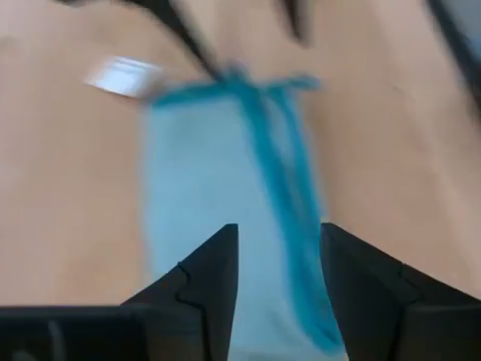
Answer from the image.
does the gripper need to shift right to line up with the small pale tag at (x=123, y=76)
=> No.
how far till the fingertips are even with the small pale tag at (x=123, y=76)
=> About 7.1 inches along the axis.
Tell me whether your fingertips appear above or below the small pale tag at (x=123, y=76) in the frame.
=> The fingertips appear below the small pale tag at (x=123, y=76) in the frame.
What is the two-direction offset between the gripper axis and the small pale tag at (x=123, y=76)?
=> Move 4.5 inches left and 1.9 inches up.
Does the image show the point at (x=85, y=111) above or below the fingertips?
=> The point at (x=85, y=111) appears above the fingertips in the image.
